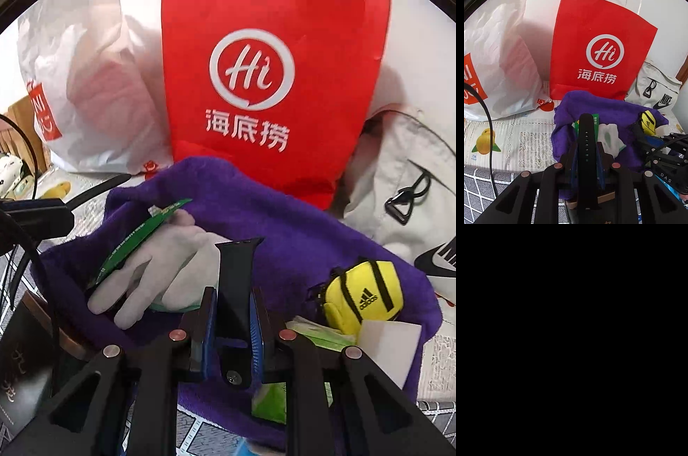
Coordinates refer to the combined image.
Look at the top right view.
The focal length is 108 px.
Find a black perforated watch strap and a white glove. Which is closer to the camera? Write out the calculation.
Black perforated watch strap: at (587, 136), depth ≈ 12.8 cm
White glove: at (610, 138), depth ≈ 21.0 cm
Compare the depths: 12.8 < 21.0
Closer to the camera: black perforated watch strap
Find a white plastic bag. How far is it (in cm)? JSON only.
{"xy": [500, 66], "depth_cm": 10.1}
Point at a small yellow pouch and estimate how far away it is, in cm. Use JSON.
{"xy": [647, 123], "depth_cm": 29.9}
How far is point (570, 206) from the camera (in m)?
0.099
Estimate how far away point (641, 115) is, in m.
0.299
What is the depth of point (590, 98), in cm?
27.2
